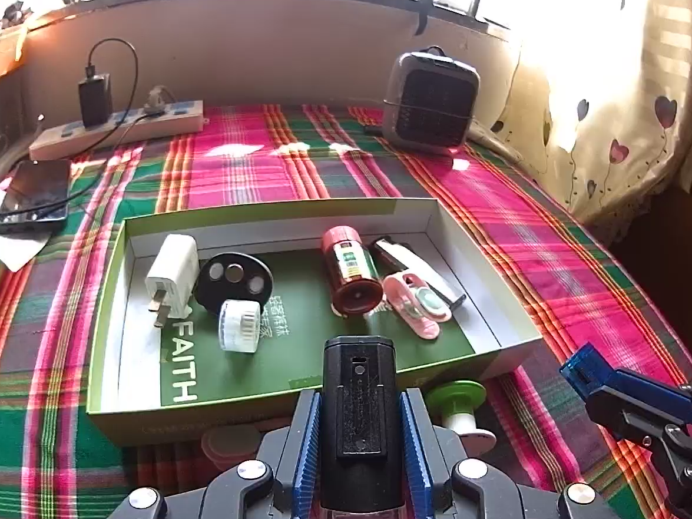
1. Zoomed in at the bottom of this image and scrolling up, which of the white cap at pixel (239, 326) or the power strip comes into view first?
the white cap
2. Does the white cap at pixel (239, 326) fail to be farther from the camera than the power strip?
yes
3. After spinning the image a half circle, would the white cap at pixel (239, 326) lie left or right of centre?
right
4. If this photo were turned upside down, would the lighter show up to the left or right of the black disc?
left
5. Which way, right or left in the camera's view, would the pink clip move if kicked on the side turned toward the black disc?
right
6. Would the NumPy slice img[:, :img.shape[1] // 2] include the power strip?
yes
